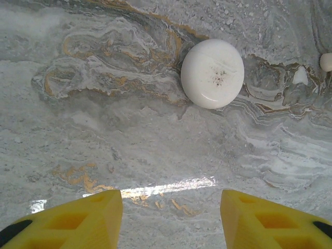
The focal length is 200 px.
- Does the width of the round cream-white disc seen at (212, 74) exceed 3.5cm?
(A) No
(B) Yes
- B
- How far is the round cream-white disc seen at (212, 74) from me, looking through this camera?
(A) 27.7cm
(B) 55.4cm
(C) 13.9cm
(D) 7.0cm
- C
